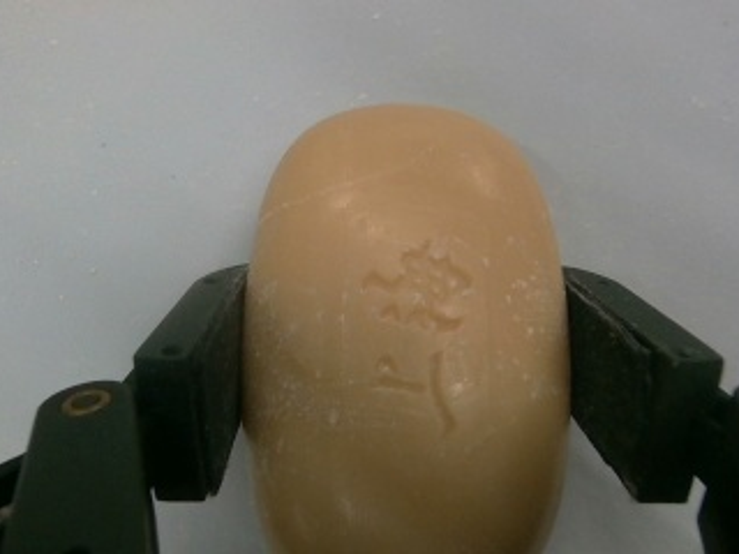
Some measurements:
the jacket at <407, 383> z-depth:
not in view
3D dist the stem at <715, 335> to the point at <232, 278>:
can't see any stem
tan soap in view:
1
